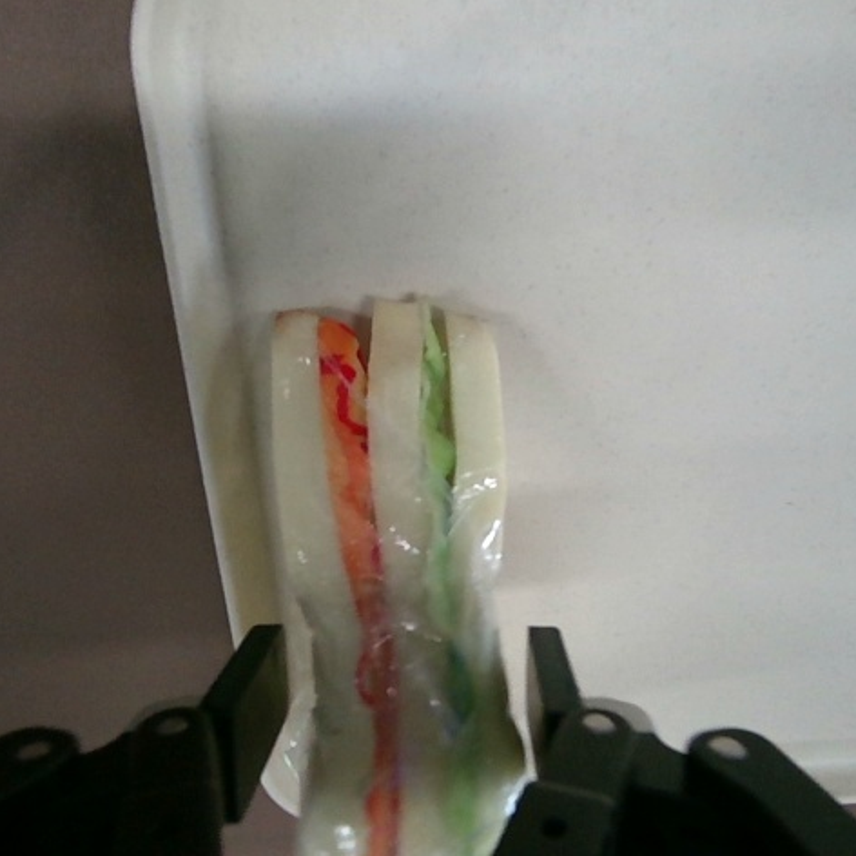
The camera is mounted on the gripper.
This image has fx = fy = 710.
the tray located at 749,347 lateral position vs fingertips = 88 millimeters right
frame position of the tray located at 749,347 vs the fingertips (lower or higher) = higher
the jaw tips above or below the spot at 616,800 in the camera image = above
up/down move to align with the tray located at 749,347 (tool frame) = 70 millimeters up
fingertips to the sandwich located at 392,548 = 2 millimeters left, 32 millimeters up and 17 millimeters back
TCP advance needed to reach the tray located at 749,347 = 33 millimeters
